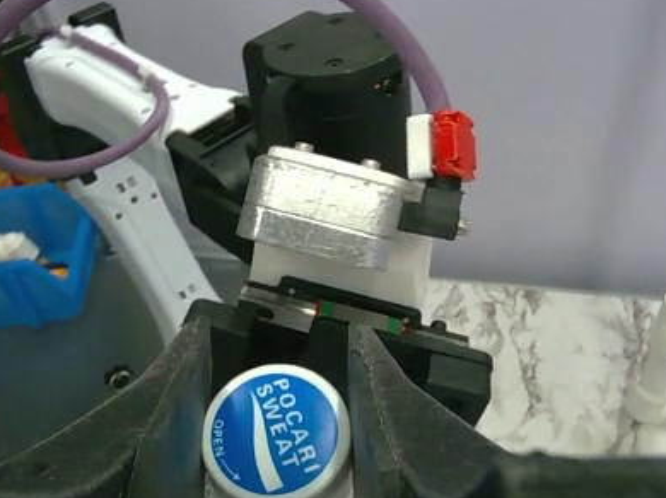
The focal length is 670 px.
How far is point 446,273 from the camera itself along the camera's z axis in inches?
34.98

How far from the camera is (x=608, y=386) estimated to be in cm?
72.3

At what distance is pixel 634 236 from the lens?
79.2 cm

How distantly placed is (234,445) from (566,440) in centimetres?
63.6

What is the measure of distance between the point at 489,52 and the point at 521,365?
34.0 centimetres

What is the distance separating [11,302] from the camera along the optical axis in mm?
796

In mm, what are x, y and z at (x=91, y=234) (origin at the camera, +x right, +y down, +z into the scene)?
(-323, -19, 886)

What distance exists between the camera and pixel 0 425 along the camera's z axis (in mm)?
727

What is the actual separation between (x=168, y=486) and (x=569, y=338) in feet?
2.455

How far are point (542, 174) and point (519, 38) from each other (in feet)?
0.553

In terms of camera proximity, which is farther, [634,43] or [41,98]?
[634,43]

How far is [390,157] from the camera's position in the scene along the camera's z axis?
0.262 meters

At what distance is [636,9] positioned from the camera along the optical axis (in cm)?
61.6

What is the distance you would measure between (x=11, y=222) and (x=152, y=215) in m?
0.432

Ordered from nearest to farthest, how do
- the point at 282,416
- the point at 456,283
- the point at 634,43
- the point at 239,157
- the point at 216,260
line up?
the point at 282,416
the point at 239,157
the point at 634,43
the point at 216,260
the point at 456,283

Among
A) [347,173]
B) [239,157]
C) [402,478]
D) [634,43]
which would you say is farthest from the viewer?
[634,43]

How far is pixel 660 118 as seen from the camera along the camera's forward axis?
2.249 feet

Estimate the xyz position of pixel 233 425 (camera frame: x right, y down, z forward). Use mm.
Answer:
(-18, 32, 121)

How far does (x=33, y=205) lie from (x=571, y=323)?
2.287 feet

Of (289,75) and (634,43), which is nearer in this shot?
(289,75)

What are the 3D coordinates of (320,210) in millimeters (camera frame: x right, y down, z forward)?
(-3, -10, 177)

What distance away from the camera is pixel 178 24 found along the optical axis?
28.11 inches

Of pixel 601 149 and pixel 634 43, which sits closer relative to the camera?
pixel 634 43
